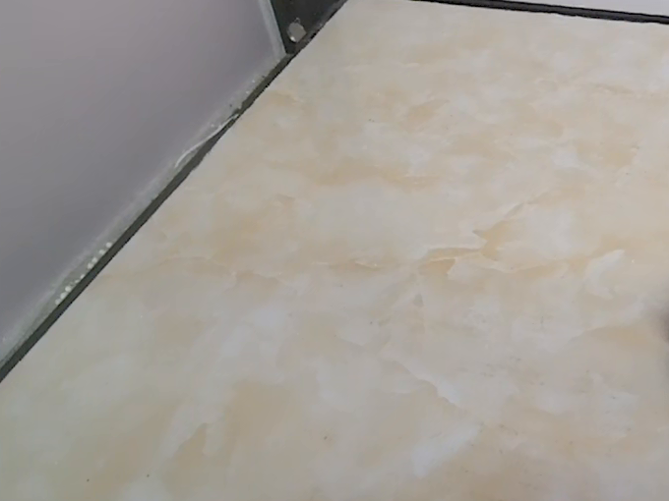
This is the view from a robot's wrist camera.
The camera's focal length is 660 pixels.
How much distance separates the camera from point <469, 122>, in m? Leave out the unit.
0.325
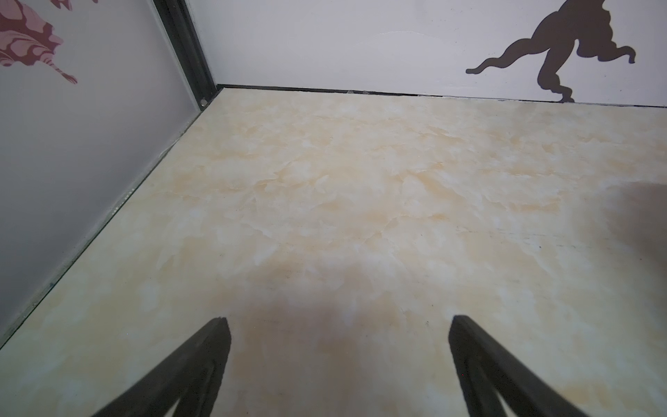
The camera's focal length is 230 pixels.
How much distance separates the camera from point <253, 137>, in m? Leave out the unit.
0.307
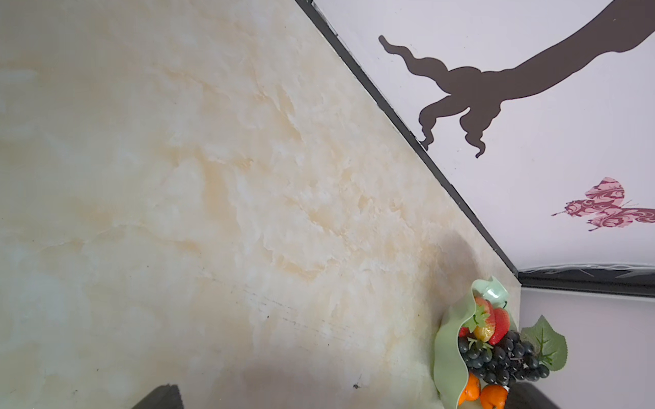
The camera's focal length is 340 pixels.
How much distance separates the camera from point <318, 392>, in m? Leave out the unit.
0.317
